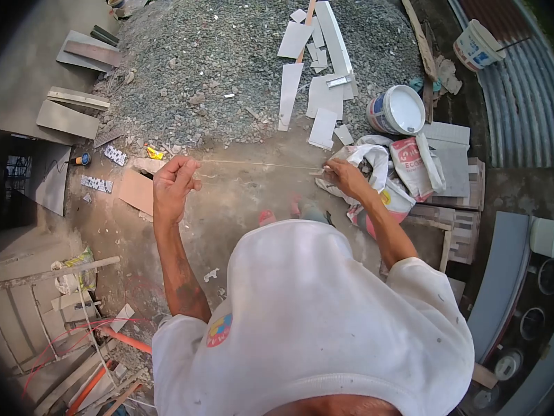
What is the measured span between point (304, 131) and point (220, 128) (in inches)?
22.67

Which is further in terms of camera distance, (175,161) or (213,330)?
(175,161)

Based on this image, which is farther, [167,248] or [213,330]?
[167,248]

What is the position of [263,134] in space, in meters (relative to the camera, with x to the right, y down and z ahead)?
(-0.091, -0.497, 1.384)

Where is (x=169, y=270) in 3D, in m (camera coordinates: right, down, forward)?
(-0.191, 0.109, 0.331)

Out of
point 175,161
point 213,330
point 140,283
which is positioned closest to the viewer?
point 213,330

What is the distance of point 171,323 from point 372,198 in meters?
0.482

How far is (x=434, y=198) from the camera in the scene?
3.847 feet

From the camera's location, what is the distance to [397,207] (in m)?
1.132

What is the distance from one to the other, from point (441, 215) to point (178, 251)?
1.473 meters

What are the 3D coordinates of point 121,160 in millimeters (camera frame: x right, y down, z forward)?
(-1158, -355, 1252)

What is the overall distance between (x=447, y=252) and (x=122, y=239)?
7.582ft

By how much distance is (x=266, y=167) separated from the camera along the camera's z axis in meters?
1.397

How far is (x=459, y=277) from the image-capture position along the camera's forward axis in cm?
96.7

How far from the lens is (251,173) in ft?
4.579

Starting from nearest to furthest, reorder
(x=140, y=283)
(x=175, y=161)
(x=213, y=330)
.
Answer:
(x=213, y=330), (x=175, y=161), (x=140, y=283)

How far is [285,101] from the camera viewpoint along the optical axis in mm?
1328

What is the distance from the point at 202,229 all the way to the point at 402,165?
4.584ft

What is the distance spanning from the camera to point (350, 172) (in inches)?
18.93

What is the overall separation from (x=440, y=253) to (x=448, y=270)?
14.0cm

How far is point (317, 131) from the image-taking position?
4.591 feet

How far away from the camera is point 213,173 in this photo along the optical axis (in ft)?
4.569

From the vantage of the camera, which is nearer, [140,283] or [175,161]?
[175,161]
